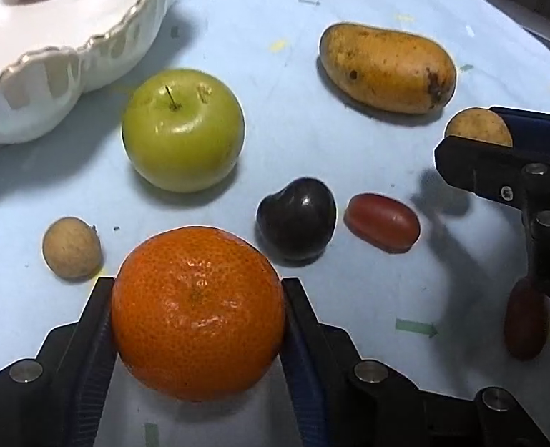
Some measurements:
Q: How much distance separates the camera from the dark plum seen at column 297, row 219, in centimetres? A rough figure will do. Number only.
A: 15
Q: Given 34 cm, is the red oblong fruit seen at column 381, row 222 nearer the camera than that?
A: yes
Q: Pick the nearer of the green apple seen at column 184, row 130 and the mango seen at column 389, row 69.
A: green apple
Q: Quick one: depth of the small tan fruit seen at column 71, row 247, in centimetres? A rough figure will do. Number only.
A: 14
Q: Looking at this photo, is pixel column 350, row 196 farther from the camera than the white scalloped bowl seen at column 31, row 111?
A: yes
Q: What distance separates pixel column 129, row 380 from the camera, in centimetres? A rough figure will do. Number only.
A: 13
